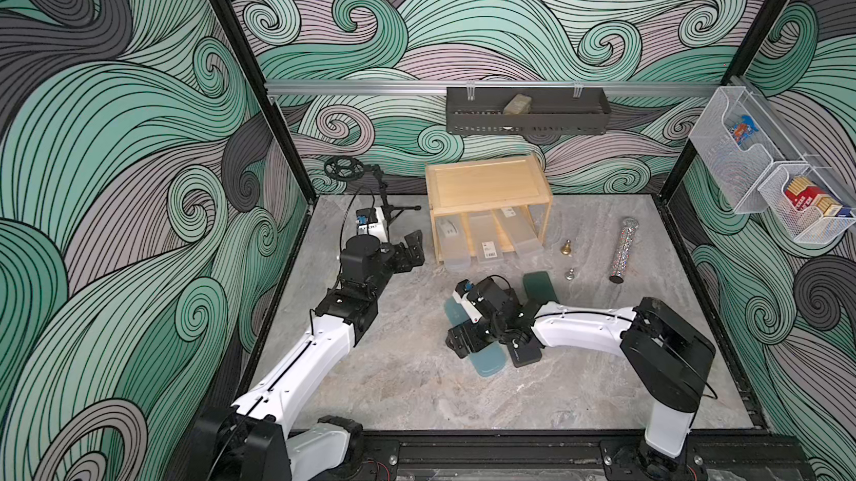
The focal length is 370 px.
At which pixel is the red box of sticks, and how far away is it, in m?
(802, 193), 0.676 m
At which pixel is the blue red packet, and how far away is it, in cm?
(742, 130), 85.4 cm
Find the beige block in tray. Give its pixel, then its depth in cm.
(519, 104), 92.8 cm
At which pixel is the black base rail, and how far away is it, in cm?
(730, 457), 76.1 cm
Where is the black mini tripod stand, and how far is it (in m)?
(341, 167), 0.950 m
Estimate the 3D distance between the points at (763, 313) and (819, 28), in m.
0.607
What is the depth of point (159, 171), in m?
0.673
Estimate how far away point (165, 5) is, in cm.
69.0
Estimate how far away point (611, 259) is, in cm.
106.3
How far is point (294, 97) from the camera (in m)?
1.013
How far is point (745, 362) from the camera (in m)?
0.921
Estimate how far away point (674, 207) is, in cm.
123.8
